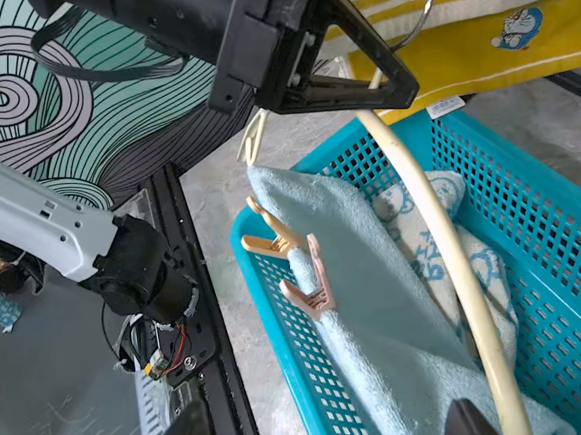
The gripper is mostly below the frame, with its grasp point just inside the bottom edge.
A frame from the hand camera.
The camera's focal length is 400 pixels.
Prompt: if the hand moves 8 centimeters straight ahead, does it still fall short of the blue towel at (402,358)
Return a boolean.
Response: True

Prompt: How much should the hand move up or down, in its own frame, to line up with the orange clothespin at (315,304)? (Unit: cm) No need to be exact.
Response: Down: 11 centimeters

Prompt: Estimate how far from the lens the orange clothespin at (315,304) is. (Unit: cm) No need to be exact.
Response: Roughly 30 centimeters

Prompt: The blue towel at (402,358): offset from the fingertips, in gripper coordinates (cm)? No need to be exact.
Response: Right: 6 centimeters / down: 14 centimeters / forward: 15 centimeters

